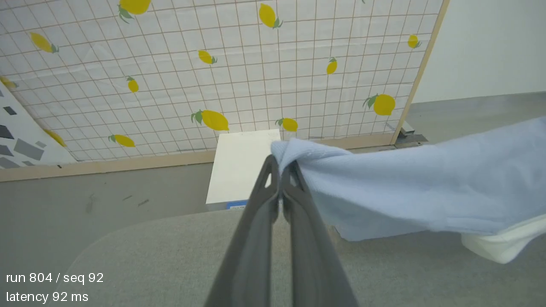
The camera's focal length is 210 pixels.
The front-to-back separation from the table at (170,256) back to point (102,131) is 46 cm.
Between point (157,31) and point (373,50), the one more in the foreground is point (157,31).
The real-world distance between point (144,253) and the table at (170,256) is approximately 4 cm.
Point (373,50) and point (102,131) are 91 cm apart.
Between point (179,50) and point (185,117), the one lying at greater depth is point (185,117).
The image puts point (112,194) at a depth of 77 cm.
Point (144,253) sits 24 cm from the camera.
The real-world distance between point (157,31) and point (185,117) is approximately 26 cm.
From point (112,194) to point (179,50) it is 61 cm.
